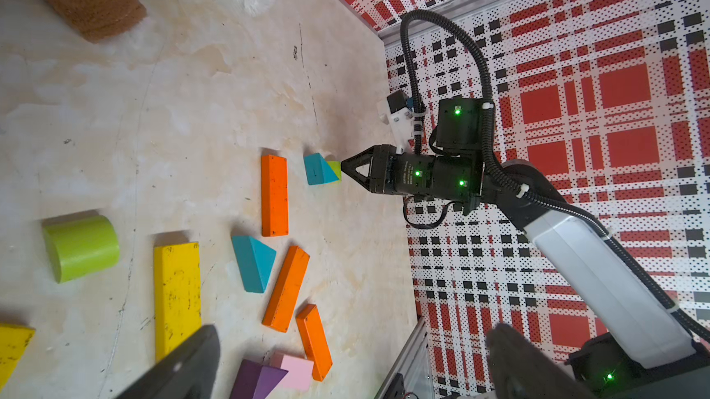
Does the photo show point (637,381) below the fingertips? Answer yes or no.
Yes.

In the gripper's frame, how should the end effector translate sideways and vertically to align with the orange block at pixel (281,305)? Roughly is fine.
Left by 8 centimeters, down by 17 centimeters.

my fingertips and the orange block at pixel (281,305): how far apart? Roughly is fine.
24 centimeters.

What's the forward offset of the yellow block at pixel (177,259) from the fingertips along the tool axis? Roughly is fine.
11 centimeters.

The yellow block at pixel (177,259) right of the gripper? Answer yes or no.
No.

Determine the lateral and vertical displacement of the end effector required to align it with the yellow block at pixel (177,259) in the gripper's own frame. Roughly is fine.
Left by 14 centimeters, down by 6 centimeters.

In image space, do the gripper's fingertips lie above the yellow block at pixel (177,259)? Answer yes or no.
No.

